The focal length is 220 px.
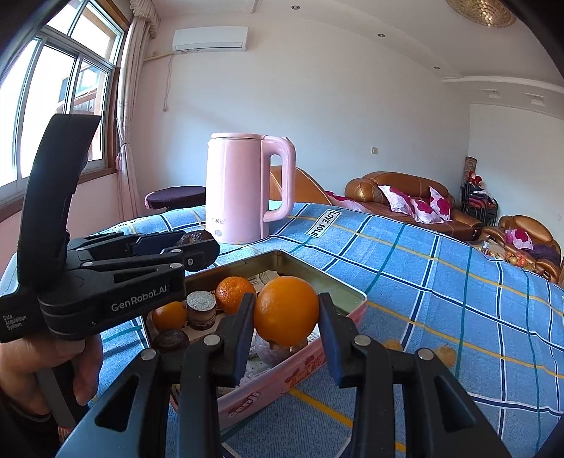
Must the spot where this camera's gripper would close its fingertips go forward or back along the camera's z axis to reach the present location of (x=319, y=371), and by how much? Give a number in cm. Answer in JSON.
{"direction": "forward", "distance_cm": 4.2}

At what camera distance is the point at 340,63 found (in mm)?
1899

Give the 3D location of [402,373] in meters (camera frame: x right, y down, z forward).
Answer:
(0.042, 0.046, 0.058)

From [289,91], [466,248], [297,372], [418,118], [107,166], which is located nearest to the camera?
[297,372]

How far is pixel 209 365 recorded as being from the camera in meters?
0.062

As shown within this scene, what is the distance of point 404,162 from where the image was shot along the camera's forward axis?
2593mm

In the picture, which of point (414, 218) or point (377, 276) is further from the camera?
point (414, 218)

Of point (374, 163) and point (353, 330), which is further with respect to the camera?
point (374, 163)

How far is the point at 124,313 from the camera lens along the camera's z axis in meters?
0.074

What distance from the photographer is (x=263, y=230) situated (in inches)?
17.40

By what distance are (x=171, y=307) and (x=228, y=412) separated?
121 mm

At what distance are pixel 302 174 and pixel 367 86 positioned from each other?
197.3 centimetres

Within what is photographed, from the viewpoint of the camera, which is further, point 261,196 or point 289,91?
point 289,91

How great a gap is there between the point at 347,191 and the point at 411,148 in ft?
4.409

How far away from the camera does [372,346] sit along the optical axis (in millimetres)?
68

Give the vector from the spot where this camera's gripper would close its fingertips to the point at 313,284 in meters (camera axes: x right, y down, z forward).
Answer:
(0.035, 0.016, 0.137)

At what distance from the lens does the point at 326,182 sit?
2.459 meters

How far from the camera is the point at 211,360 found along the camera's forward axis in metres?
0.066

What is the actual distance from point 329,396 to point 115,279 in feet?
0.574

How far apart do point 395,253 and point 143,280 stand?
37.3 cm

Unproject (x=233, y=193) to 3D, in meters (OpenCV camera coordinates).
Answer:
(-0.095, -0.091, 0.388)

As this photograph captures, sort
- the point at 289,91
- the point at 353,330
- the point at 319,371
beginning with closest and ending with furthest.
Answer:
the point at 353,330 < the point at 319,371 < the point at 289,91

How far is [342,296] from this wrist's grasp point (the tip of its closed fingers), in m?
0.124

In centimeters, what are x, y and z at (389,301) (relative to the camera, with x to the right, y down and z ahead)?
(14.3, 8.0, 26.3)

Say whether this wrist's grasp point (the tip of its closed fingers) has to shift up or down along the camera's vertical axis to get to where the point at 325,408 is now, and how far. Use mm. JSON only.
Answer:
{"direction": "down", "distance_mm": 96}

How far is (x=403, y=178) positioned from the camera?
2.452 m

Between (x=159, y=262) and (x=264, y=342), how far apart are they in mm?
97
